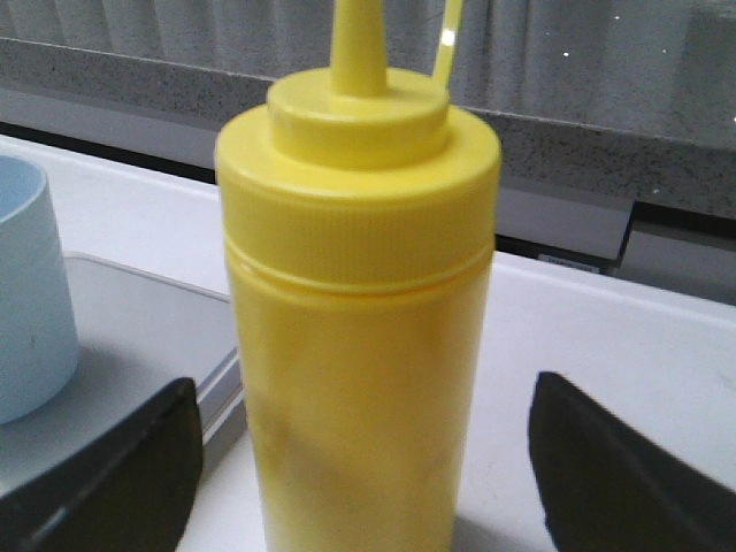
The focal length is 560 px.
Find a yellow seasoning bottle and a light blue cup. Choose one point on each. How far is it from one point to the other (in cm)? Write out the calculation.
Yellow seasoning bottle: pixel (359, 181), depth ~ 10.1 cm
Light blue cup: pixel (39, 347), depth ~ 20.8 cm
Gap in the image plane ~ 12.6 cm
Depth gap = 20.8 - 10.1 = 10.7 cm
Straight-line distance = sqrt(gap in the image plane**2 + depth gap**2) = sqrt(12.6**2 + 10.7**2) = 16.5 cm
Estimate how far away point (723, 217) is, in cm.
32.9
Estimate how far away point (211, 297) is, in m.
0.28
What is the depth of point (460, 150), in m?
0.11
